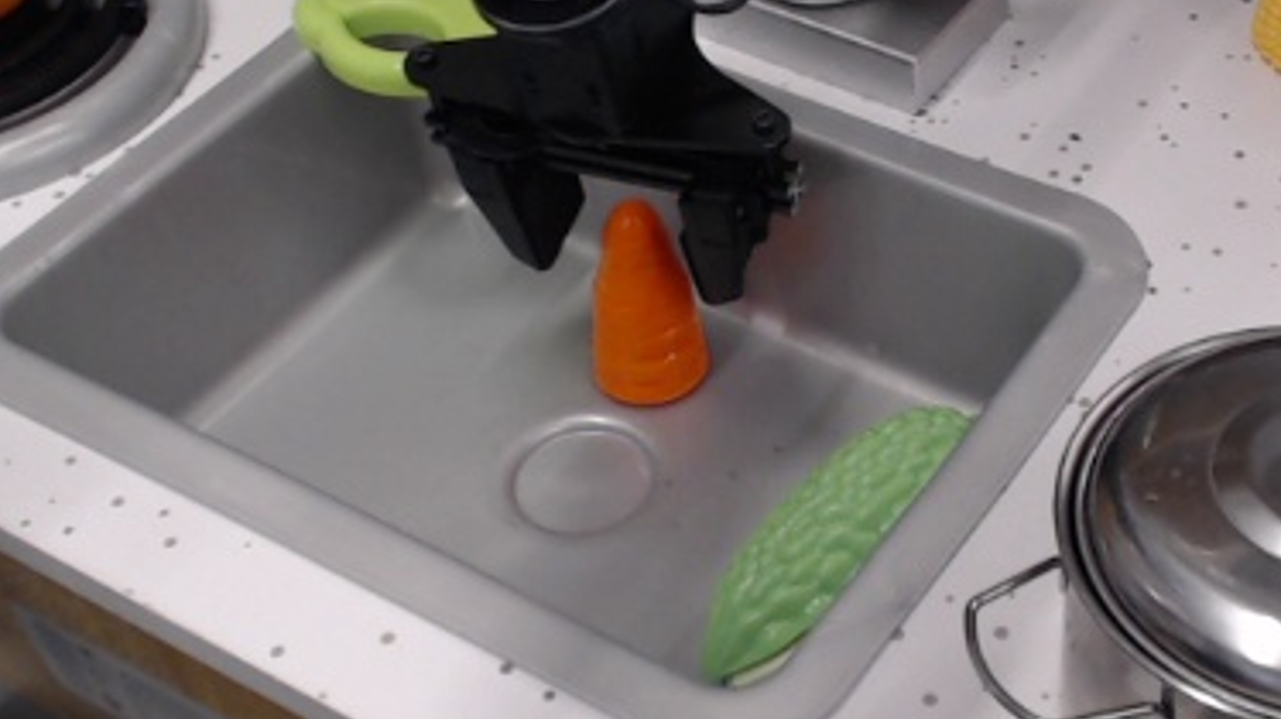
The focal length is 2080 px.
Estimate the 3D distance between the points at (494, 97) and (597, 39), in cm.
4.9
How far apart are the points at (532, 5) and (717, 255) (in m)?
0.088
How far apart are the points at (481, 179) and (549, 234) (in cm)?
3.6
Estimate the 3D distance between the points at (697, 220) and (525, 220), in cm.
5.9
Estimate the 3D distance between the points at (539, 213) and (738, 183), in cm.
7.3
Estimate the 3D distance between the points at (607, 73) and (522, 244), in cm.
8.6
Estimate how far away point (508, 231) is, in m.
0.557
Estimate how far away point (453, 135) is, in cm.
53.3
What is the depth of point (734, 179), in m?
0.515
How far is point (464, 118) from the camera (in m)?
0.535
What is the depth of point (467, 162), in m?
0.535
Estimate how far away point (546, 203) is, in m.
0.564
